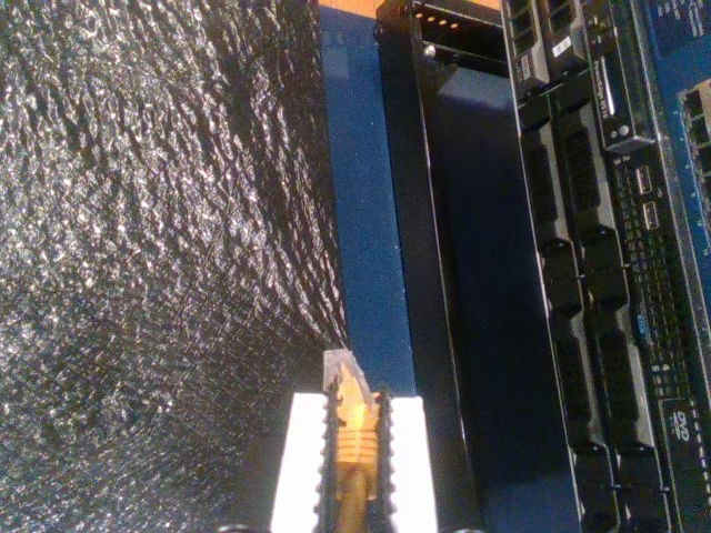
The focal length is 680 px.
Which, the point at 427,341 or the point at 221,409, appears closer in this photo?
the point at 221,409

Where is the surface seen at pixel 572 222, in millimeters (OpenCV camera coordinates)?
(116, -23, 377)

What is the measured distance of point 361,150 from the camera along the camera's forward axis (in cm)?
51.6

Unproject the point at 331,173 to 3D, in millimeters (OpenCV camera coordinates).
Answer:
(-21, -60, 448)

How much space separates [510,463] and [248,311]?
245 millimetres

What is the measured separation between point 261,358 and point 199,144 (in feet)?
0.42

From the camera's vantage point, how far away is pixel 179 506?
0.35 meters

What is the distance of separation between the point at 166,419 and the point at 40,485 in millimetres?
65

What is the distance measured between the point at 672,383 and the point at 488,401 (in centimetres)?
19.5

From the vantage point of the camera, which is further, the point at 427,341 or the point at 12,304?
the point at 427,341

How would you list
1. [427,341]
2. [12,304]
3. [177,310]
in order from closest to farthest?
[12,304] → [177,310] → [427,341]

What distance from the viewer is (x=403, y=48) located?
1.744 ft

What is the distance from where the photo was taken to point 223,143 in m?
0.40

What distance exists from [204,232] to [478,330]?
0.766 ft

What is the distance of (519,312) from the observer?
0.55 meters

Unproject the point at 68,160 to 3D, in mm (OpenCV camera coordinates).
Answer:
(-152, -53, 350)

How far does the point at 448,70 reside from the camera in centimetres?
57.8

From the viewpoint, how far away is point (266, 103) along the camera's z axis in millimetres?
420

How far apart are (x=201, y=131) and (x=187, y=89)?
2.5 cm

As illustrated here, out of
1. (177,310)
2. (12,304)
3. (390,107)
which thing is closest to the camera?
(12,304)

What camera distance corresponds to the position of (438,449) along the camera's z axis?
18.67 inches

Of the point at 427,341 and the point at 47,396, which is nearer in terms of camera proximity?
the point at 47,396

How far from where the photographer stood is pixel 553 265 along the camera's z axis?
389mm
